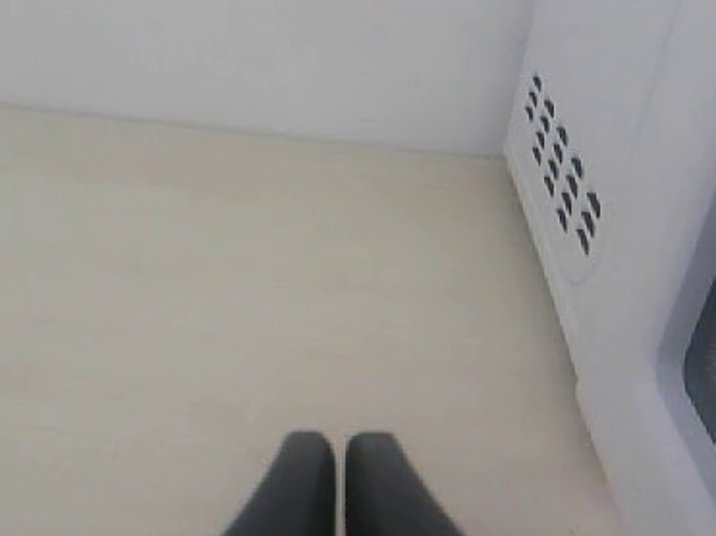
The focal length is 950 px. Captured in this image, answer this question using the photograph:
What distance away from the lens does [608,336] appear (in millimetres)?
413

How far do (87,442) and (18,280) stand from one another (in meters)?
0.13

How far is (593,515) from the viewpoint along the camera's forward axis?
1.292 feet

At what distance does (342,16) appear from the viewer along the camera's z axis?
2.061 ft

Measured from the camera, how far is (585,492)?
1.333ft

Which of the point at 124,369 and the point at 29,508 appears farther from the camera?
the point at 124,369

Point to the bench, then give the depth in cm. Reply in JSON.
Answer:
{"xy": [22, 351], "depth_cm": 44.0}

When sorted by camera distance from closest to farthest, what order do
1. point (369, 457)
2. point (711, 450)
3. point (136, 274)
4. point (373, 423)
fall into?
1. point (369, 457)
2. point (711, 450)
3. point (373, 423)
4. point (136, 274)

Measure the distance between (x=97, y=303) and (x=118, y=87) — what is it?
222 millimetres

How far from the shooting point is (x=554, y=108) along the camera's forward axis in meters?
0.55

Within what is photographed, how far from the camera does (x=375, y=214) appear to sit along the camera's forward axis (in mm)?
603

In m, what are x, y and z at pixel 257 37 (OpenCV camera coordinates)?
(-0.067, -0.153, 0.634)

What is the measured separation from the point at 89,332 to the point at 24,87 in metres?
0.26

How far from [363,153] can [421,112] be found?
0.05 metres

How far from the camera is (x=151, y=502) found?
369mm

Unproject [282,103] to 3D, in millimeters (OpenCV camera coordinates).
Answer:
(-52, -115, 662)

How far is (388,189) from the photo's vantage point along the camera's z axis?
63.9 centimetres

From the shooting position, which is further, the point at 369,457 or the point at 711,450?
the point at 711,450
